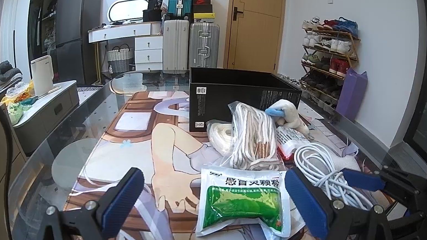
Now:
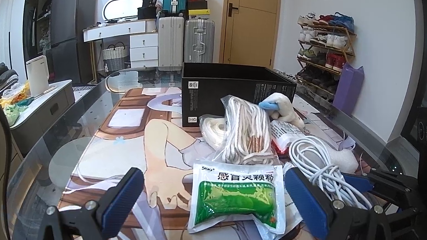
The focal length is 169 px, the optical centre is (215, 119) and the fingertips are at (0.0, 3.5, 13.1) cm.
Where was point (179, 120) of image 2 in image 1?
[186, 125]
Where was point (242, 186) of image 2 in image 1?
[249, 191]
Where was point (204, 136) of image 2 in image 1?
[211, 142]
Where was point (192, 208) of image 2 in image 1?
[200, 212]
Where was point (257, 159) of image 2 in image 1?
[264, 165]
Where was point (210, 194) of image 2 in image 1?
[218, 199]
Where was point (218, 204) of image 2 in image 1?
[225, 208]
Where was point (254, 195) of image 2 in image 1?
[260, 199]
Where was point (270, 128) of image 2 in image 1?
[276, 134]
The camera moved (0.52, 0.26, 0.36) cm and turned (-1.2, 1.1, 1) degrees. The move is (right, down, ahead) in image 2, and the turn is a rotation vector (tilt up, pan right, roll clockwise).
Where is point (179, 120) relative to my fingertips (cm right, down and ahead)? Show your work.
In image 1: (186, 125)
Lens distortion: small
Without the rotation = (186, 125) rotated by (1.2, -1.1, -1) degrees = (183, 122)
Parallax in x = 183 - 179 = 4 px, too small to triangulate
Estimated depth ≈ 25.9 cm
Right of the camera = (x - centre x) * depth / focal length = (179 - 215) * 25.9 / 169 = -5.5 cm
Down from the camera = (y - centre y) * depth / focal length = (120 - 119) * 25.9 / 169 = 0.2 cm
From the fingertips = (right, down, depth) - fingertips = (-5.5, 0.2, 25.9) - (0.0, 3.5, 13.1) = (-5.5, -3.3, 12.8) cm
Between the fingers? no
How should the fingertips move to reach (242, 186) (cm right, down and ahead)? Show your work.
In image 1: (249, 191)
Lens distortion: small
Without the rotation = (249, 191) rotated by (1.2, -1.1, -1) degrees = (247, 186)
Parallax in x = 247 - 242 = 5 px, too small to triangulate
Estimated depth ≈ 12.8 cm
Right of the camera ≈ 2.2 cm
Down from the camera ≈ 5.4 cm
From the fingertips = (right, down, depth) - fingertips = (2.2, 5.4, 12.8) - (0.0, 3.5, 13.1) = (2.2, 1.9, -0.3) cm
Between the fingers? maybe
